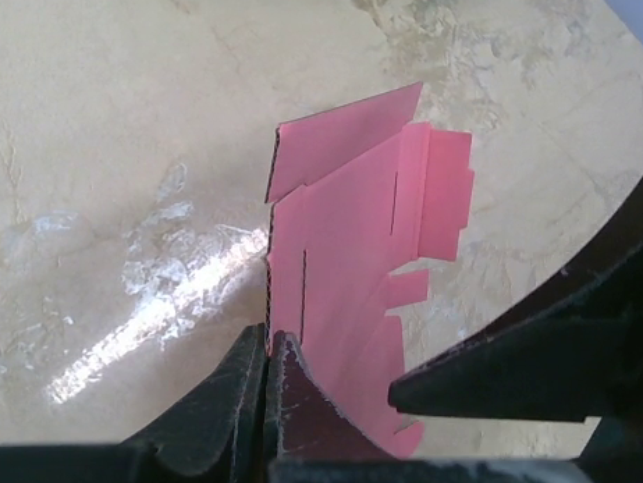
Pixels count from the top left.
Prompt: The surface at <606, 468> closer than 12 in to the lens? Write 1 for yes and 0 for no.
Response: 1

Prompt: Looking at this photo, is the surface at <368, 418> farther from the camera than the surface at <100, 203>? Write 1 for yes and 0 for no.
Response: 0

Prompt: Am I right that the surface at <480, 233> is closer to the camera than the surface at <137, 387>, or not? Write 1 for yes and 0 for no.
Response: 0

Prompt: Estimate depth: the surface at <127, 163>. Give it in inches. Reply in plain English.
Response: Looking through the camera, the surface at <127, 163> is about 13.1 in away.

Prompt: What's the distance between the surface at <100, 203> and the surface at <127, 163>, in inches? Reply in plain English.
Response: A string stretched from the surface at <100, 203> to the surface at <127, 163> would measure 1.3 in.

Prompt: Does the surface at <572, 269> lie beyond 15 in of the camera? Write 1 for yes and 0 for no.
Response: 0

